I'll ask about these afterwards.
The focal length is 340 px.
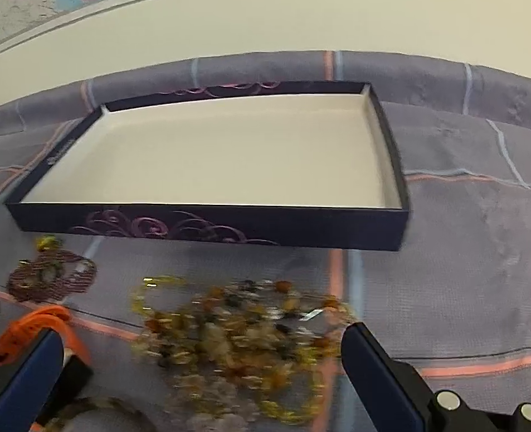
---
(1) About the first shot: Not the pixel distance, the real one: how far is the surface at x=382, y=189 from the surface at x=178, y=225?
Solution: Approximately 14.2 cm.
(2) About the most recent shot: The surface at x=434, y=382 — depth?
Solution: Approximately 12.9 cm.
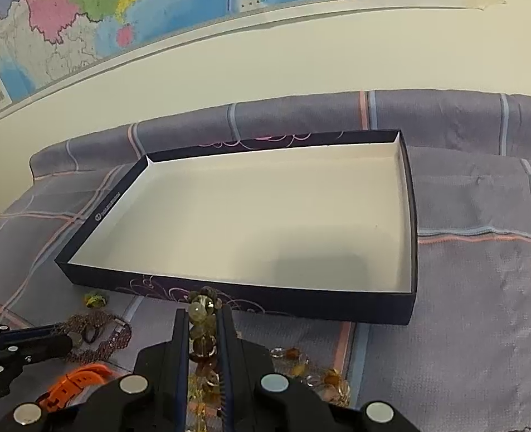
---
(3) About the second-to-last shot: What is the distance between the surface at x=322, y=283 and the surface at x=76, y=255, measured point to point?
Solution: Approximately 16.4 cm.
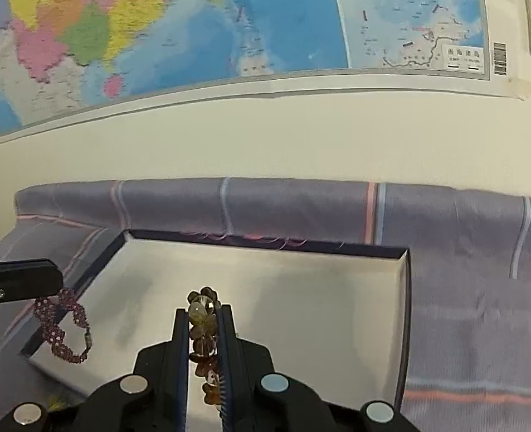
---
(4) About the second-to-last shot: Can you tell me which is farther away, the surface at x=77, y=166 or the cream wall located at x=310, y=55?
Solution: The surface at x=77, y=166.
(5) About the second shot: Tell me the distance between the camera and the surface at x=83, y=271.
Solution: Approximately 26.2 cm.
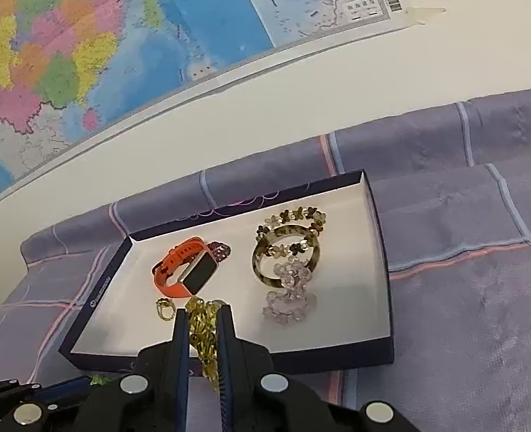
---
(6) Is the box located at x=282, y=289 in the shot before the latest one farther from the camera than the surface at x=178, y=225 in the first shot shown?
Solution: Yes.
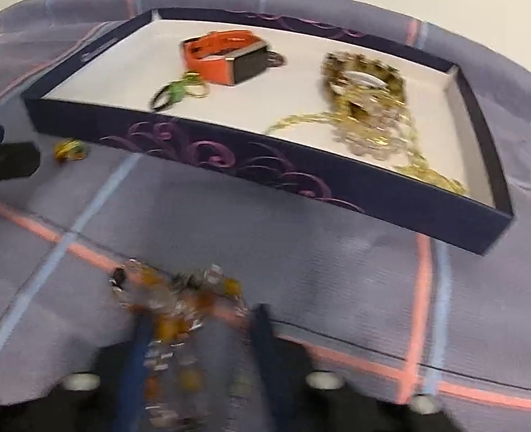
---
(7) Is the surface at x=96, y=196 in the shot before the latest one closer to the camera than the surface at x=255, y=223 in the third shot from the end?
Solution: No.
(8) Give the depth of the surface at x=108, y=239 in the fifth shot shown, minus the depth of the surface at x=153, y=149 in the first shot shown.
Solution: -16.2 cm.
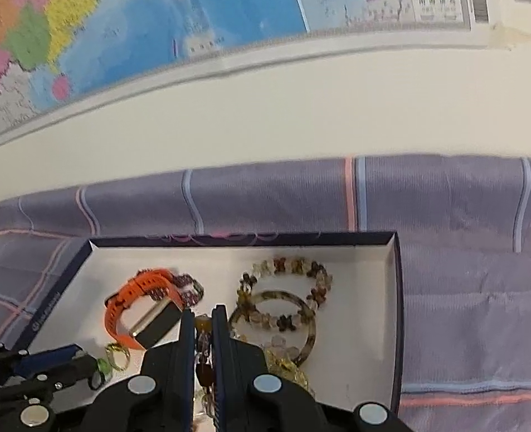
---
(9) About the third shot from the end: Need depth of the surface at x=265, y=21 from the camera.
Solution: Approximately 32.8 cm.
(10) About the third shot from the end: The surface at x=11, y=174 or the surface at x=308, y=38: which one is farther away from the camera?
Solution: The surface at x=11, y=174.
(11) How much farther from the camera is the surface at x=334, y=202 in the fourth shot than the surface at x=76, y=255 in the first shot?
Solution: 12.9 cm.
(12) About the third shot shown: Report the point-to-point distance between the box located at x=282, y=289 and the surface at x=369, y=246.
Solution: Approximately 8.3 cm.
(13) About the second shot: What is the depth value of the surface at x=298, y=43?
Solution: Approximately 35.7 cm.
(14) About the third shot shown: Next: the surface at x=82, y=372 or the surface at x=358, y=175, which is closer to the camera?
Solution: The surface at x=82, y=372.
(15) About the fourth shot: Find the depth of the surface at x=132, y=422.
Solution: Approximately 6.2 cm.
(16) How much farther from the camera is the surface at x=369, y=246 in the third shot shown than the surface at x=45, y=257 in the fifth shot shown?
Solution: 14.4 cm.
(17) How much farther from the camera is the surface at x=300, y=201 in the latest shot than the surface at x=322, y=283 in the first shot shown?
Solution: 13.4 cm.
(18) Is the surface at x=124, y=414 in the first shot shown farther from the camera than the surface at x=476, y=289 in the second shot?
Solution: No.
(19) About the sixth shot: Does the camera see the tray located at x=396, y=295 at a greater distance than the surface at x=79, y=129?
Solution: No.
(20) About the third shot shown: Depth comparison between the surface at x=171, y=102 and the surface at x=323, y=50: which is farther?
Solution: The surface at x=171, y=102.
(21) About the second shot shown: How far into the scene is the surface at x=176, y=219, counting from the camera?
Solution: Approximately 32.4 cm.
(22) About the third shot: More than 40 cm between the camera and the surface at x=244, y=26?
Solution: No.
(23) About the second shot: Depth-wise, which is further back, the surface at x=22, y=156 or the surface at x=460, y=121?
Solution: The surface at x=22, y=156.
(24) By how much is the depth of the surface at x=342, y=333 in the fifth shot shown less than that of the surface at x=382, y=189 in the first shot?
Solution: 10.8 cm.
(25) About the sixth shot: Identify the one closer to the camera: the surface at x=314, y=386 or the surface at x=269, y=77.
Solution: The surface at x=314, y=386.
